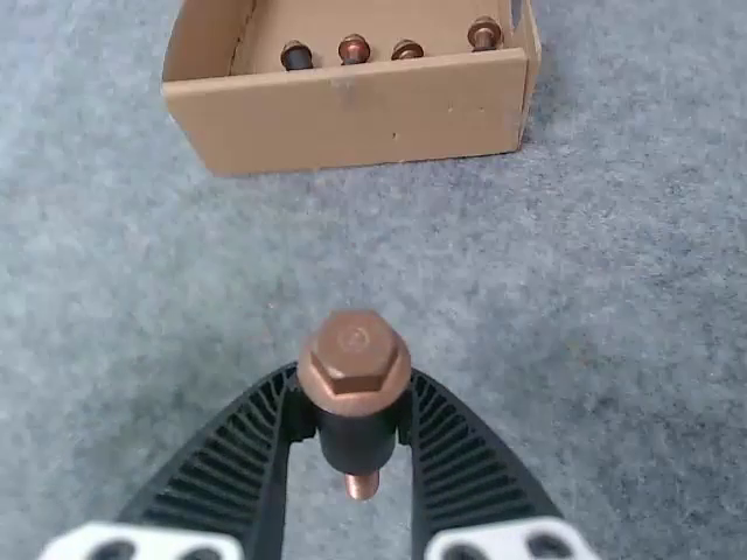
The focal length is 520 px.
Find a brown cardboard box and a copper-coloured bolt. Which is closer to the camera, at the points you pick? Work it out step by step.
Brown cardboard box: pixel (252, 117), depth ≈ 28.7 cm
Copper-coloured bolt: pixel (483, 35), depth ≈ 32.9 cm
Comparison: 28.7 < 32.9
Closer to the camera: brown cardboard box
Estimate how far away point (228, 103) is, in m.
0.277
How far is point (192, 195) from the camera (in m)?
0.323
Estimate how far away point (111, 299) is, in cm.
29.5
